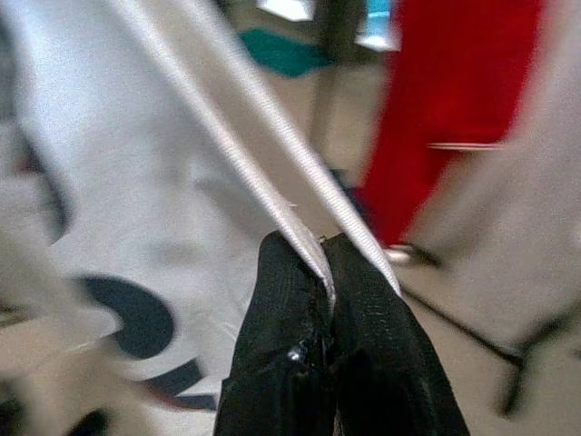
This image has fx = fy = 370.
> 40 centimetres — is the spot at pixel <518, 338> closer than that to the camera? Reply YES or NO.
NO.
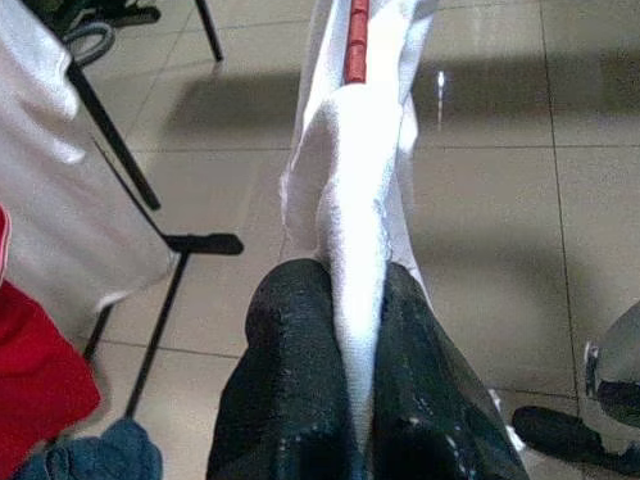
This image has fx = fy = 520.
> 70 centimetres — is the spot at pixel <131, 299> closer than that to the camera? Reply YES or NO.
NO.
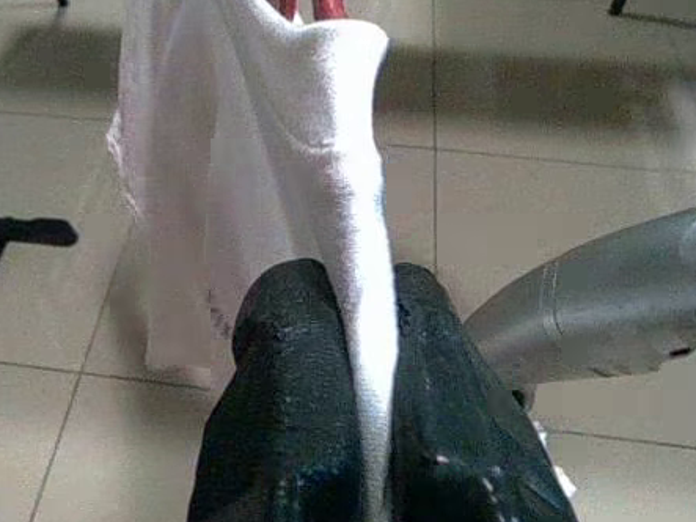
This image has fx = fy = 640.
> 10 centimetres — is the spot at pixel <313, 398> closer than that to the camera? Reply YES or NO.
YES.
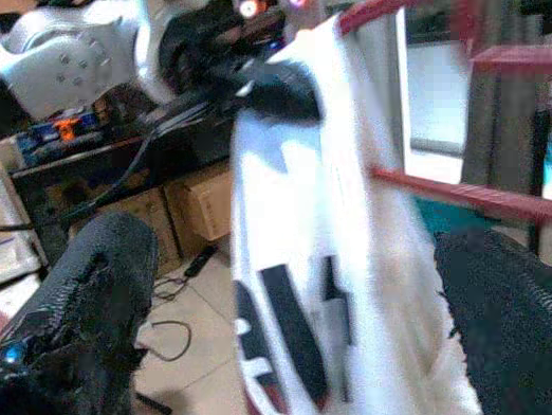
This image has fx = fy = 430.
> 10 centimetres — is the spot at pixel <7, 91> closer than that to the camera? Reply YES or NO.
NO.
